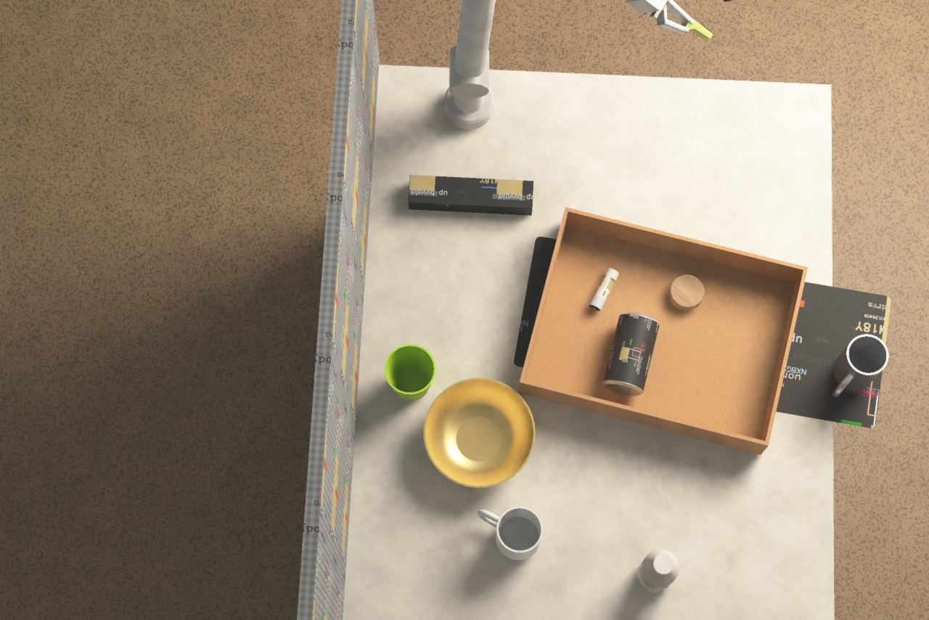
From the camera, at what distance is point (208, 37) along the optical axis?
3926 millimetres

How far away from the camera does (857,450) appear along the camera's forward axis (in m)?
3.69

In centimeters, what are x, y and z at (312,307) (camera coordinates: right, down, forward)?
(-31.5, -0.5, 376.5)

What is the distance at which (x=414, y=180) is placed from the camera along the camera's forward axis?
298.9 centimetres

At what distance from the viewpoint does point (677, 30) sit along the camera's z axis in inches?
105.59

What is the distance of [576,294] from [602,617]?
0.52 meters

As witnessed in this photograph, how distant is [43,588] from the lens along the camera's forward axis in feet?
11.85

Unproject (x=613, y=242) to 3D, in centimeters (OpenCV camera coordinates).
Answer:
(24.6, -11.1, 299.6)

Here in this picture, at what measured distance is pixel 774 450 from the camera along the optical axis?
2.91 m

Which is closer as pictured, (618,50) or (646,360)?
(646,360)

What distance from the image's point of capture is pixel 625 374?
286.9cm

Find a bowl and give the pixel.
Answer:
[479,433]

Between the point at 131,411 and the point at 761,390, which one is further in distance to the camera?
the point at 131,411

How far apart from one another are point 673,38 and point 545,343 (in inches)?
47.65

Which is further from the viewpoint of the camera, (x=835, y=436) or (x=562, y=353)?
(x=835, y=436)

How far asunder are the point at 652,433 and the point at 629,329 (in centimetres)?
17.1

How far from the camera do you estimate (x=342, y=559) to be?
9.079 ft

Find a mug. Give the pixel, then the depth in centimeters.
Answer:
(859, 363), 293.9 centimeters

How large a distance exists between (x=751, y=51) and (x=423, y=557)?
1.57m
